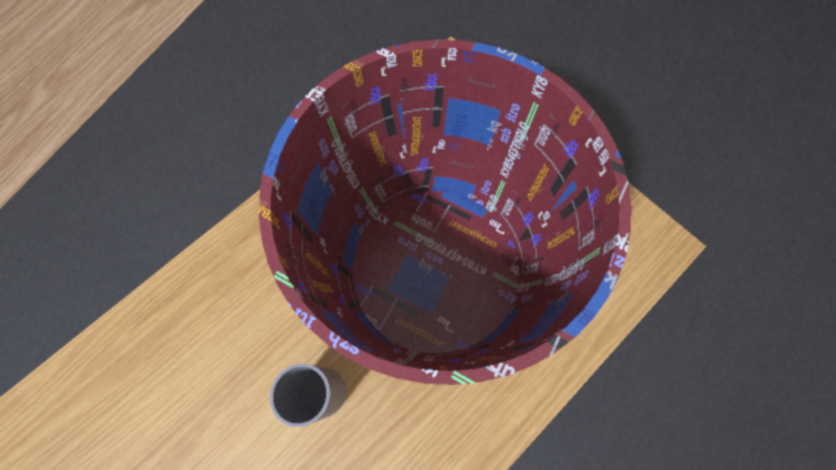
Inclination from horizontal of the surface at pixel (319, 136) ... 89 degrees
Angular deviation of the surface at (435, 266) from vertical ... 90 degrees
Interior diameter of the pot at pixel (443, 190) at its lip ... 151 millimeters
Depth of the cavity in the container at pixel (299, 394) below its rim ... 56 millimeters
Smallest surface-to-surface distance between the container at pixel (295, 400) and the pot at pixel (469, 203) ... 23 millimeters
